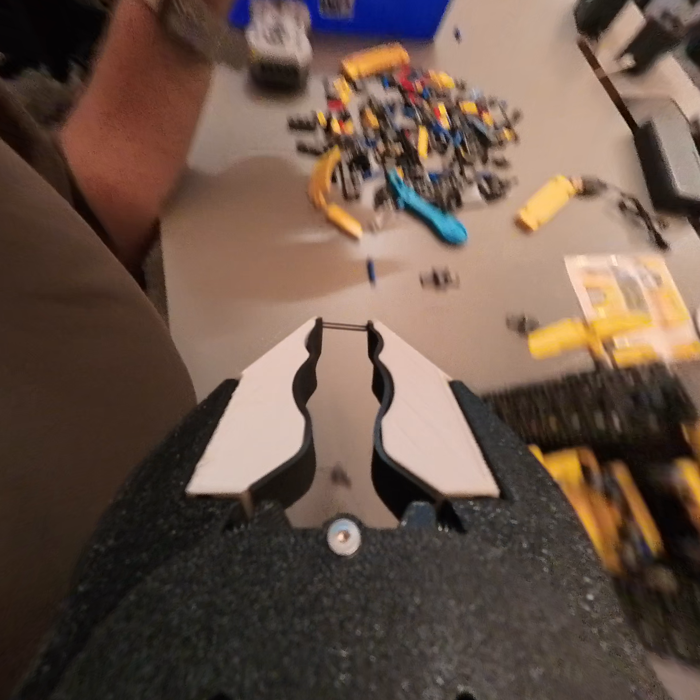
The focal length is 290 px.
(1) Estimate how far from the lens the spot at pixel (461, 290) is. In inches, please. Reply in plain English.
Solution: Roughly 11.0 inches.
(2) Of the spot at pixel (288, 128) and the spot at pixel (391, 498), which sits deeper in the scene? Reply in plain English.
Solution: The spot at pixel (288, 128) is farther.
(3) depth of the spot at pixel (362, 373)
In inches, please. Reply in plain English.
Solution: 9.5 inches from the camera.
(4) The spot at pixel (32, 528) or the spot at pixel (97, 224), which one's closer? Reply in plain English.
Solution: The spot at pixel (32, 528).
